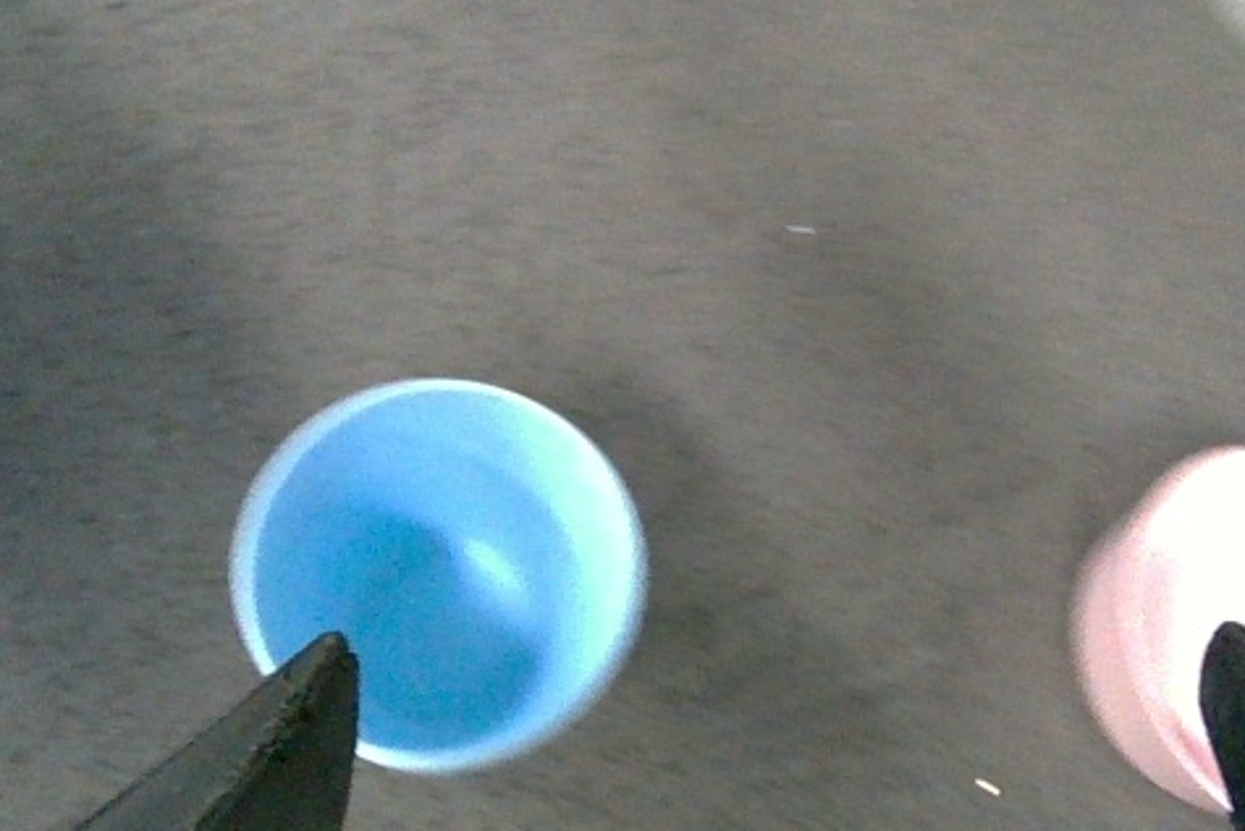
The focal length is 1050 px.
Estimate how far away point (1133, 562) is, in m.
0.317
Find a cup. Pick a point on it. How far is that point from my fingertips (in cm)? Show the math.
Where the fingertips would meet: at (772, 658), depth ~ 10.0 cm
Cup: at (441, 522), depth ~ 26.8 cm
Ahead = object depth - fingertip depth = 26.8 - 10.0 = 16.8 cm
Right of the fingertips ~ -7.2 cm
Down from the fingertips ~ 0.3 cm
Straight-line distance = sqrt(ahead**2 + right**2 + down**2) = sqrt(16.8**2 + (-7.2)**2 + 0.3**2) = 18.3 cm
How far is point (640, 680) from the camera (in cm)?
30.2
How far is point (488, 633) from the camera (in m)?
0.279
